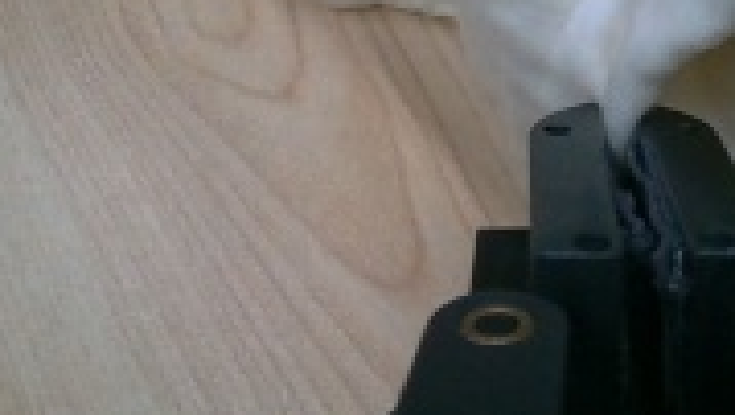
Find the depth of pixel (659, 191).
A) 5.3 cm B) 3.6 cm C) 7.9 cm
C) 7.9 cm
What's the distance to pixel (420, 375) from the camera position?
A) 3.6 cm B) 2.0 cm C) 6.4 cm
C) 6.4 cm
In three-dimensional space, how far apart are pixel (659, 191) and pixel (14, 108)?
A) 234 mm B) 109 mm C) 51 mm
B) 109 mm
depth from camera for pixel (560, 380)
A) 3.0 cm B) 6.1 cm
B) 6.1 cm
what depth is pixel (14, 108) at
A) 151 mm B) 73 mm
A) 151 mm
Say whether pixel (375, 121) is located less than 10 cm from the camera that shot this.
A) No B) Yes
A) No
